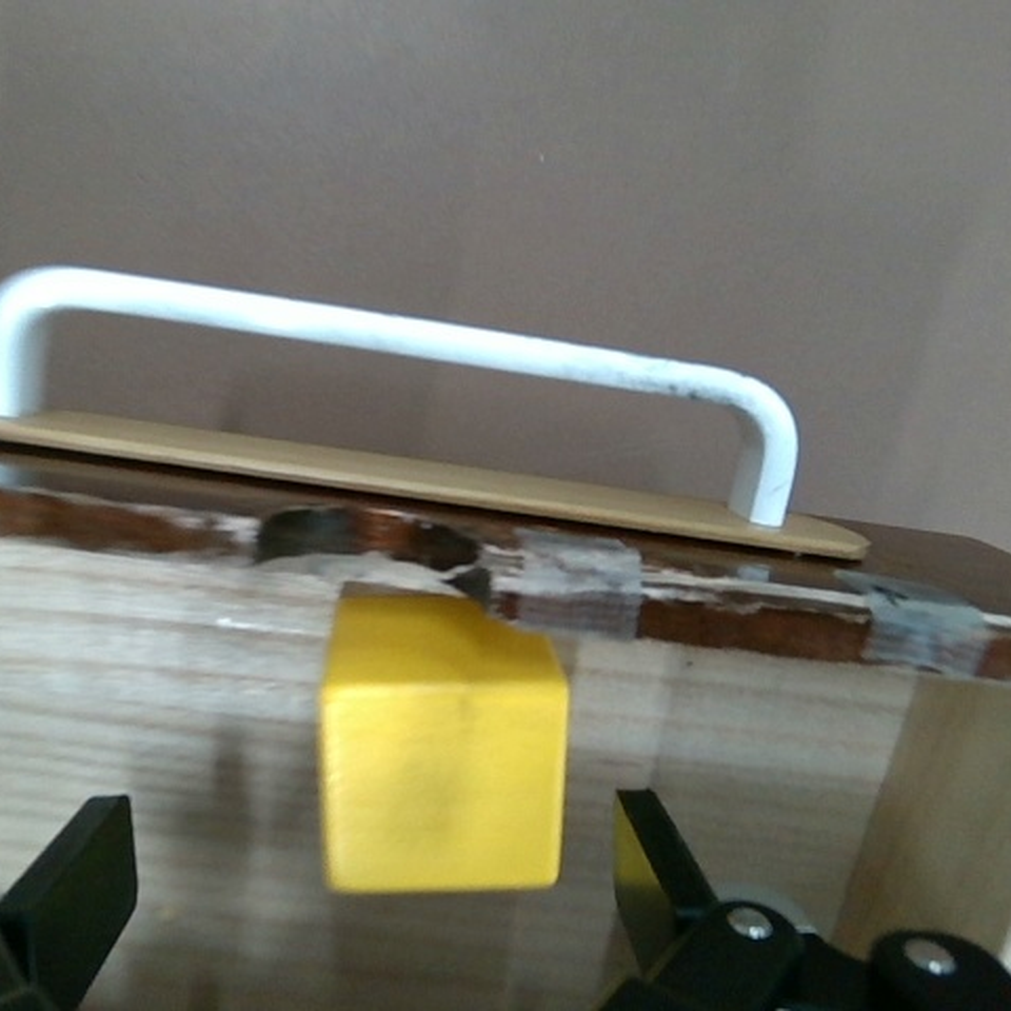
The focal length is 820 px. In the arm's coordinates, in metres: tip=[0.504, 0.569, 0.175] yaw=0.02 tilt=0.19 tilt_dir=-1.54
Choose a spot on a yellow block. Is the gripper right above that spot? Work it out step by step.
Yellow block: pixel (439, 742)
Where the gripper would land: (375, 805)
Offset right in the image ≈ 0.012 m
Offset up in the image ≈ 0.019 m
Image right, in the arm's axes = (cos(yaw), sin(yaw)) = (cos(0.02), sin(0.02)) = (1.000, 0.020)
Image up, in the arm's axes = (-sin(yaw), cos(yaw)) = (-0.020, 1.000)
Move = offset right · image right + offset up · image up = 0.012 · (1.000, 0.020) + 0.019 · (-0.020, 1.000) = (0.012, 0.019) m
New position = tip + move = (0.504, 0.569) + (0.012, 0.019) = (0.516, 0.588) m
Distance to move = √(0.012² + 0.019²) = 0.022 m
Lined up (within 0.02 m)? 0.022 ≥ 0.02, so no
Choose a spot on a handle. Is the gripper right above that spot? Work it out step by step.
Handle: pixel (382, 335)
Where the gripper would land: (375, 805)
Offset right in the image ≈ 0.004 m
Offset up in the image ≈ 0.091 m
Image right, in the arm's axes = (cos(yaw), sin(yaw)) = (cos(0.02), sin(0.02)) = (1.000, 0.020)
Image up, in the arm's axes = (-sin(yaw), cos(yaw)) = (-0.020, 1.000)
Move = offset right · image right + offset up · image up = 0.004 · (1.000, 0.020) + 0.091 · (-0.020, 1.000) = (0.002, 0.091) m
New position = tip + move = (0.504, 0.569) + (0.002, 0.091) = (0.506, 0.660) m
Distance to move = √(0.002² + 0.091²) = 0.091 m
Lined up (within 0.02 m)? 0.091 ≥ 0.02, so no
